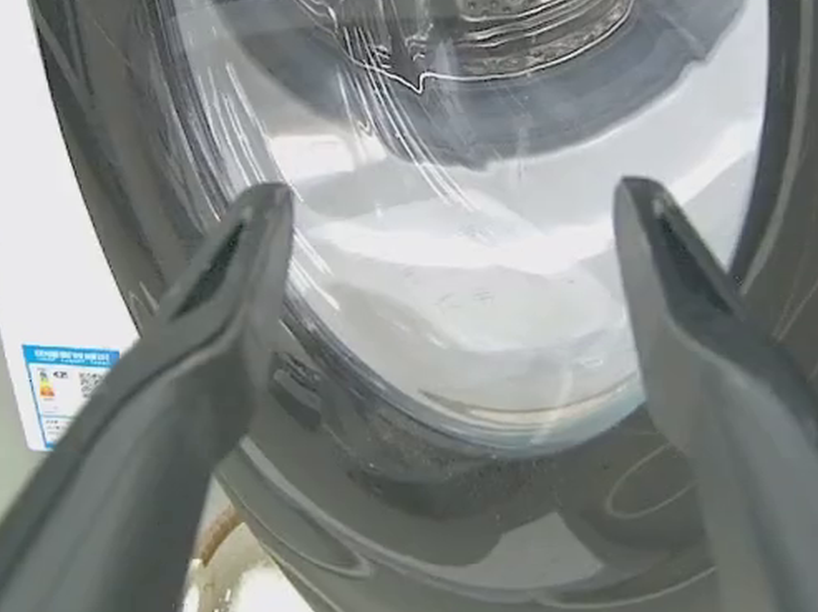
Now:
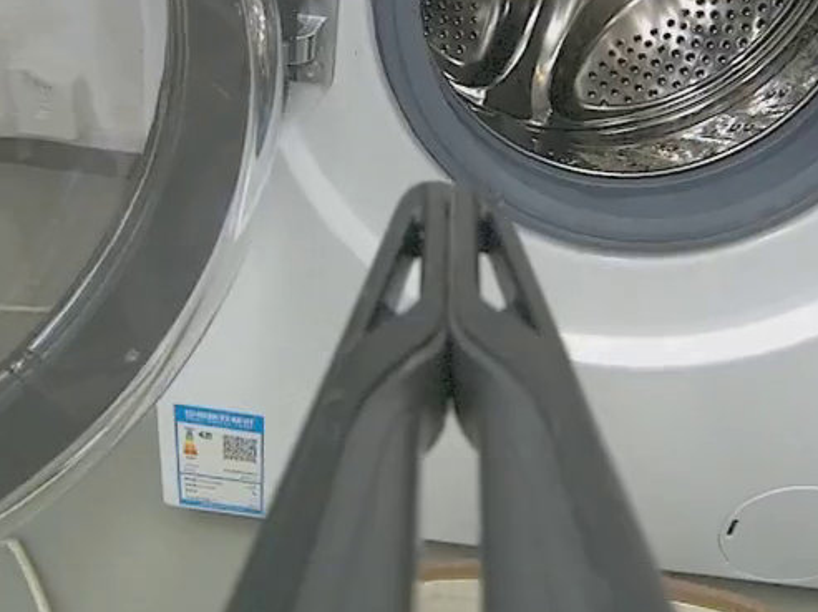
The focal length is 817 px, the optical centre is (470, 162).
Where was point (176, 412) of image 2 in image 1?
[26, 353]
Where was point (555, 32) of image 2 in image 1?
out of view
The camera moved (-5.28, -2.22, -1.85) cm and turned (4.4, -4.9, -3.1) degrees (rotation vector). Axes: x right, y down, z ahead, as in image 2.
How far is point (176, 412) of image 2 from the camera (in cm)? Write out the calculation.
Match in image 1: (26, 353)
Lens distortion: small
Corrected for the turn = (26, 353) rotated by (-4.4, 4.9, 3.1) degrees = (94, 389)
Disparity in x = 94 − 176 = -82 px
Pixels from centre = 94 − 470 = -376 px
Depth = (focal length × move right − pixels from centre × move ahead) ÷ disparity = (817 × (-5.28) − (-376) × (-1.85)) ÷ (-82) = (-4313.76 − 695.6) ÷ (-82) = -5009.36 ÷ (-82) = 61.1 cm
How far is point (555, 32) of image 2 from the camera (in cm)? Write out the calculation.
Match in image 1: out of view, so can't triangulate
Depth by eye ≈ 86.2 cm
